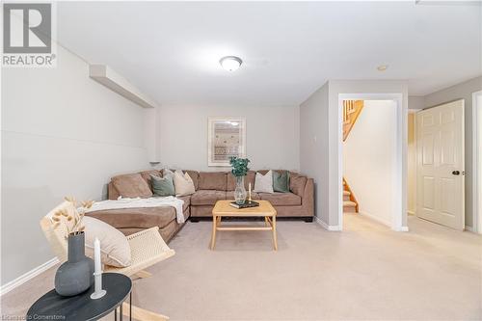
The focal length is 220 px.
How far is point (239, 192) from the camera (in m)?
3.014
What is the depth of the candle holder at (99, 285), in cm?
110.3
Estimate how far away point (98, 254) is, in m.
1.094
